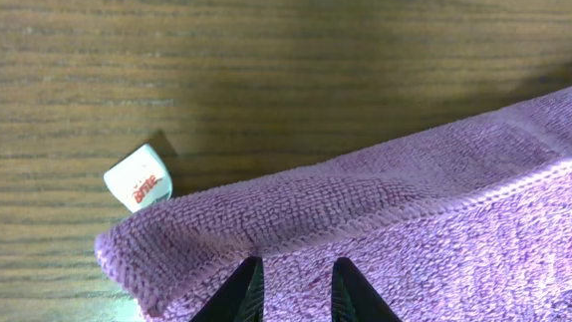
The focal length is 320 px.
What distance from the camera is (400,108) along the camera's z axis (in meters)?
0.13

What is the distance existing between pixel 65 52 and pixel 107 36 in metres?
0.01

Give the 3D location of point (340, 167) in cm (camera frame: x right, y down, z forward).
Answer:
(2.0, 0.3, 11.9)

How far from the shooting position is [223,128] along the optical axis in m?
0.12

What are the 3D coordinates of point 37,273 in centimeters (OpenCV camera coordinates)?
(-8.6, 3.9, 11.4)

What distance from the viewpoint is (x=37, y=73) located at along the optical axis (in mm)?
113

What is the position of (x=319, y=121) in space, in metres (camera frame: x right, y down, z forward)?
(0.013, -0.015, 0.123)

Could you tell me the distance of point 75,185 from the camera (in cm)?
11.5

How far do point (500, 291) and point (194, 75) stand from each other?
146 mm

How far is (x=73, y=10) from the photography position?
113mm

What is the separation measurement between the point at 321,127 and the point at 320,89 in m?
0.01

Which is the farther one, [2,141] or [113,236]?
[2,141]

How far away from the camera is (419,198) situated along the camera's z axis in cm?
10.5

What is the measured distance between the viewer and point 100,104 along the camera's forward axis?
0.12 meters

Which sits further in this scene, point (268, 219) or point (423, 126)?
point (423, 126)

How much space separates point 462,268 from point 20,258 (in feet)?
0.53

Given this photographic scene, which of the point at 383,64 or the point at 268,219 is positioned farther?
the point at 383,64

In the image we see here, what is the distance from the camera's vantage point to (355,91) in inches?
4.91

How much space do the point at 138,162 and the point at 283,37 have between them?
70 millimetres

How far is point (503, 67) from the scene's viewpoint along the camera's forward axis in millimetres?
131
